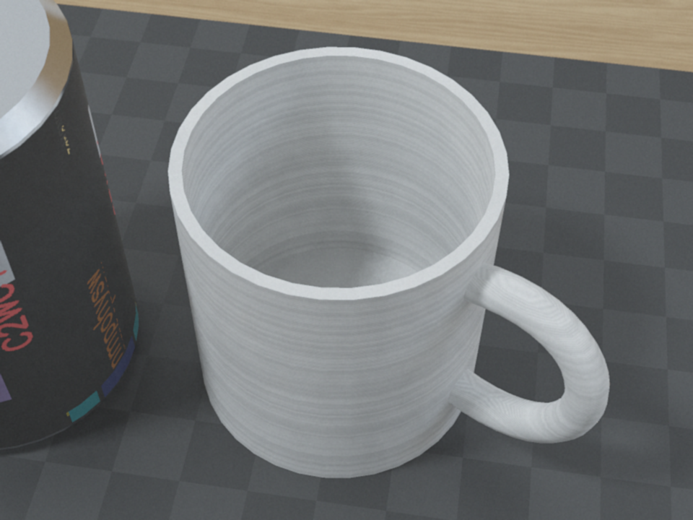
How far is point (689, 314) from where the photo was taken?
1.078 ft

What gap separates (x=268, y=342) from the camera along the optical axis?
9.84 inches

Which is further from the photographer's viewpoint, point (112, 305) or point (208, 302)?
point (112, 305)

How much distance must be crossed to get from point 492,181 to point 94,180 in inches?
3.64

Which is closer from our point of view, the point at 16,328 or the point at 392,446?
the point at 16,328

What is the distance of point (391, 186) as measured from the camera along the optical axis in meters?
0.311

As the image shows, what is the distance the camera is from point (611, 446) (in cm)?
30.2

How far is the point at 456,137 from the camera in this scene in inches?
10.94

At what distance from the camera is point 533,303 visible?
0.243m

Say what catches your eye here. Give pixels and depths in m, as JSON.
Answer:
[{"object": "mug", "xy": [351, 215], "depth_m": 0.325}]

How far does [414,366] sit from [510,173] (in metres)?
0.120

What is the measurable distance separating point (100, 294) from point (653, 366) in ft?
0.509

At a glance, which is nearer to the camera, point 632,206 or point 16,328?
point 16,328

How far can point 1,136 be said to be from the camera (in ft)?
0.728

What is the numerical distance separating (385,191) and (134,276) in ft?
0.267

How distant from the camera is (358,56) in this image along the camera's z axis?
0.907ft

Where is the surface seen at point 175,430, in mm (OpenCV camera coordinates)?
(-47, 46, 304)

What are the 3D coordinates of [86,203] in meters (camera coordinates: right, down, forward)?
(-0.060, -0.013, 0.257)
